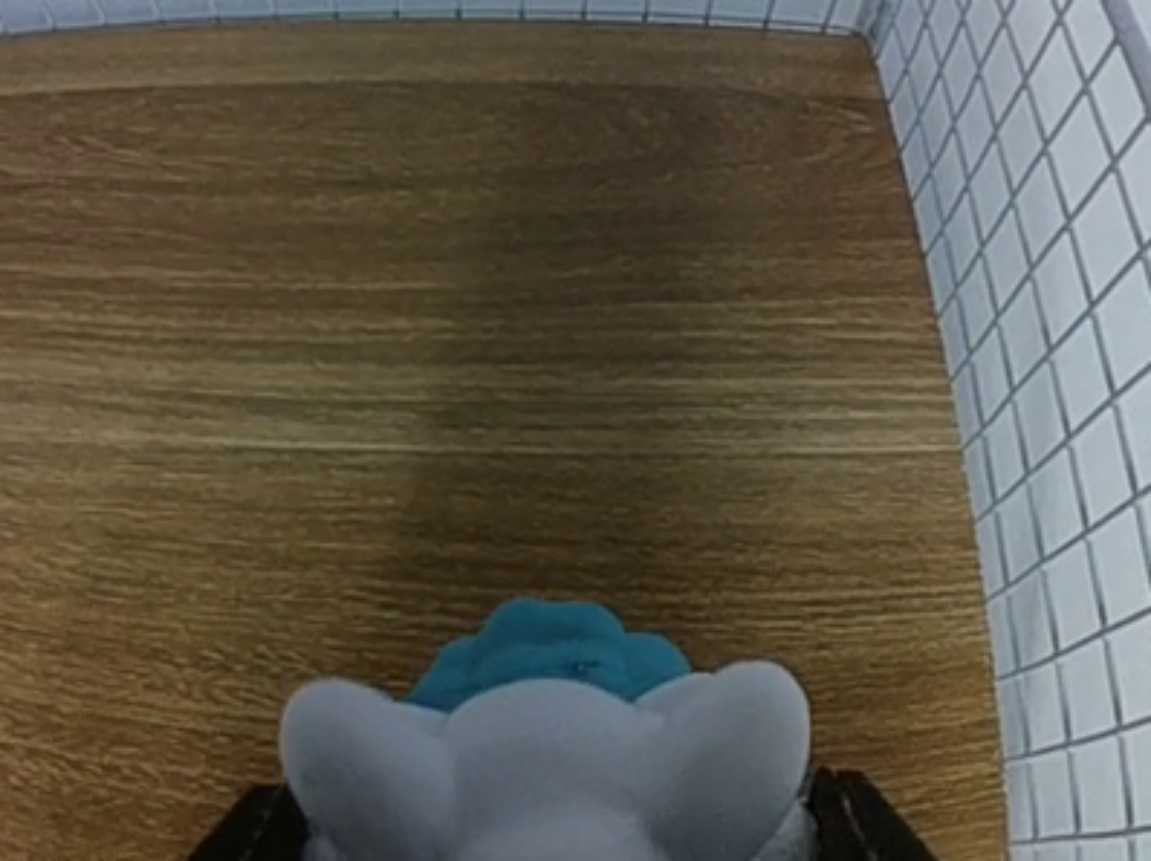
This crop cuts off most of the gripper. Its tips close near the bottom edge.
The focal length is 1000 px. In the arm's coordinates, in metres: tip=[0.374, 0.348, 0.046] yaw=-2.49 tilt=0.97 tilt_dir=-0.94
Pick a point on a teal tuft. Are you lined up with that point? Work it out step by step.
Teal tuft: at (545, 648)
Spot straight below the gripper: (552, 834)
Error right in the picture ≈ -0.001 m
Error up in the picture ≈ 0.020 m
Picture right, in the arm's axes = (cos(yaw), sin(yaw)) = (cos(-2.49), sin(-2.49)) = (-0.795, -0.606)
Picture up, in the arm's axes = (-sin(yaw), cos(yaw)) = (0.606, -0.795)
Move = error right × picture right + error up × picture up = -0.001 × (-0.795, -0.606) + 0.020 × (0.606, -0.795) = (0.013, -0.015) m
New position = tip + move = (0.374, 0.348) + (0.013, -0.015) = (0.387, 0.333) m
Distance to move = √(0.013² + (-0.015)²) = 0.01985 m
Lined up (within 0.02 m)? 0.01985 < 0.02, so yes
